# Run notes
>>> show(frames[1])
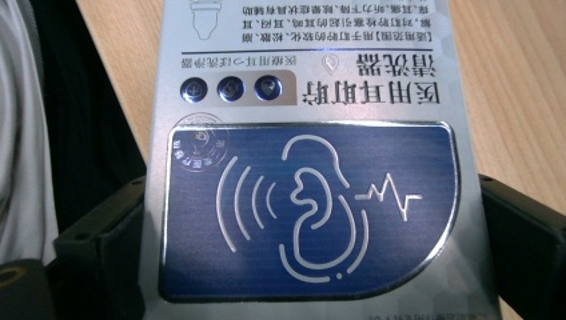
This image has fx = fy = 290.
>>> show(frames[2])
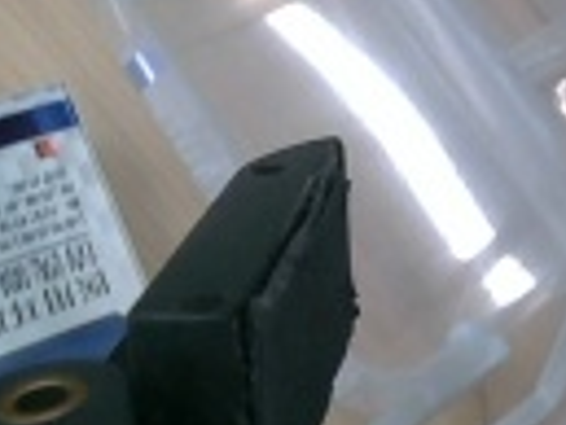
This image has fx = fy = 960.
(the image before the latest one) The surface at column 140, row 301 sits 6.5 centimeters from the camera.
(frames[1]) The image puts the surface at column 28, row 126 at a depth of 18.8 centimeters.
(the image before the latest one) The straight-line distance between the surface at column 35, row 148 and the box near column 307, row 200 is 21.0 centimeters.
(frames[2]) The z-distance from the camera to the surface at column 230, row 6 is 28.4 centimeters.
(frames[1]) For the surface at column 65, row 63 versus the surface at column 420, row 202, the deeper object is the surface at column 65, row 63.
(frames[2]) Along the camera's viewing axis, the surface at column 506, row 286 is 25.8 centimeters out.
